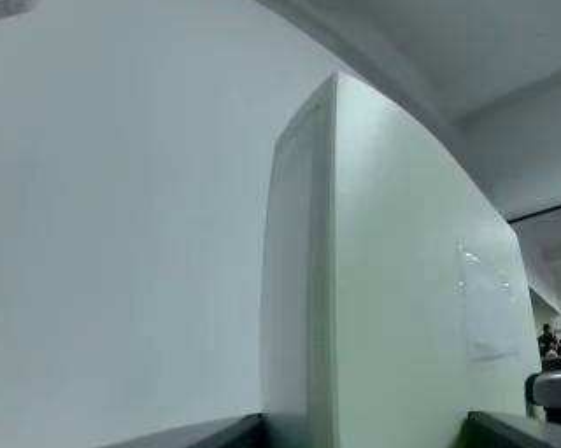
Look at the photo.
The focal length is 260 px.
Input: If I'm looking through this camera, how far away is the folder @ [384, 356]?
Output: Approx. 60 millimeters
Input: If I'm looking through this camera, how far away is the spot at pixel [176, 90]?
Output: Approx. 634 millimeters
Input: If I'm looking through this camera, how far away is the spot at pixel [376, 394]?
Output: Approx. 54 millimeters
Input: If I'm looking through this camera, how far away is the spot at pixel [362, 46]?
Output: Approx. 1696 millimeters
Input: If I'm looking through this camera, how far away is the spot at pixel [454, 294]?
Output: Approx. 79 millimeters
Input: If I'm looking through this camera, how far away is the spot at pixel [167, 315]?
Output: Approx. 448 millimeters
